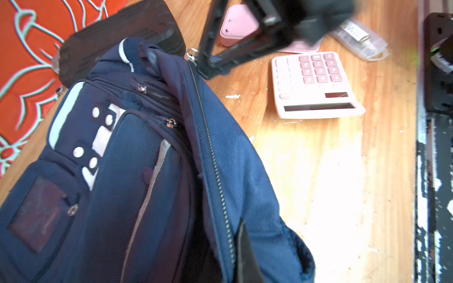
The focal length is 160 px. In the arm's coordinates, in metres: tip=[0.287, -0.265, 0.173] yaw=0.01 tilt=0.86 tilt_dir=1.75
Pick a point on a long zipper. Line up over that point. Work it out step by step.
Long zipper: at (191, 63)
Going straight down, the gripper lands at: (248, 213)
Offset right in the image ≈ -0.031 m
Offset up in the image ≈ 0.117 m
Image right, in the arm's axes = (cos(yaw), sin(yaw)) = (cos(0.01), sin(0.01)) = (1.000, 0.010)
Image up, in the arm's axes = (-sin(yaw), cos(yaw)) = (-0.010, 1.000)
Move = offset right × image right + offset up × image up = -0.031 × (1.000, 0.010) + 0.117 × (-0.010, 1.000) = (-0.032, 0.117) m
New position = tip + move = (0.287, -0.265) + (-0.032, 0.117) = (0.255, -0.148) m
Distance to move = √((-0.032)² + 0.117²) = 0.121 m
Lined up already (within 0.02 m)? 0.121 ≥ 0.02, so no
